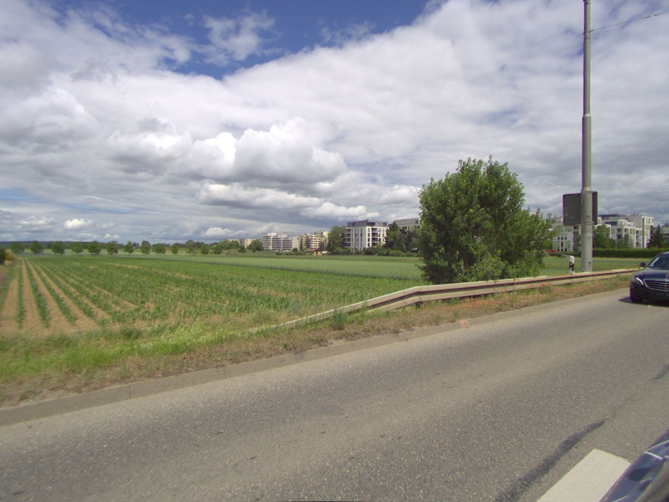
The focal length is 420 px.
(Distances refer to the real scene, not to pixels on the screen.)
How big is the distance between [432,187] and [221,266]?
161 feet

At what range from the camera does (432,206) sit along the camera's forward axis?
35.0 ft

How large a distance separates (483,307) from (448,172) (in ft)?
13.2

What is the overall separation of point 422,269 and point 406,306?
320cm

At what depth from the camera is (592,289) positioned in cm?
1291

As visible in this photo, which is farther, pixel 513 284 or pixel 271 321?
pixel 271 321

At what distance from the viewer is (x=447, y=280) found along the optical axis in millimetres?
10455

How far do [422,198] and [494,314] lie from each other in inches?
158

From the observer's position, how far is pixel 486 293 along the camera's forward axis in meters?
10.5

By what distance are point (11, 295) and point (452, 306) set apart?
26573 mm

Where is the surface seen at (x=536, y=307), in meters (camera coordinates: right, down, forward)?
(4.73, 1.28, 9.89)

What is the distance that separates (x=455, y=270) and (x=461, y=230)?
96 cm

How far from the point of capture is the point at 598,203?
16.1 metres

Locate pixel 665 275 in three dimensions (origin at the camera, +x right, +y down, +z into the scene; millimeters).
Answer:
(8868, 635, 11374)

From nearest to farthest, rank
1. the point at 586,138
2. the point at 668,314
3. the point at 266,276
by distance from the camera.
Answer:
the point at 668,314
the point at 586,138
the point at 266,276

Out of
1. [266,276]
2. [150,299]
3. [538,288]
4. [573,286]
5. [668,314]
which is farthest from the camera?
[266,276]

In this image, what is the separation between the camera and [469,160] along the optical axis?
1048cm

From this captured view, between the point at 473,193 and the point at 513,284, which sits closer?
the point at 473,193

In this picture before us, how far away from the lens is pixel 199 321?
14019 millimetres

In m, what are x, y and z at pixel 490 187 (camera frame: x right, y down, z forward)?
(3.88, -1.52, 10.43)

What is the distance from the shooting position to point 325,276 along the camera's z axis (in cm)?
3635

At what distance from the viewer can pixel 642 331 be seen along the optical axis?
305 inches

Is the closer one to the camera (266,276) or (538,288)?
(538,288)
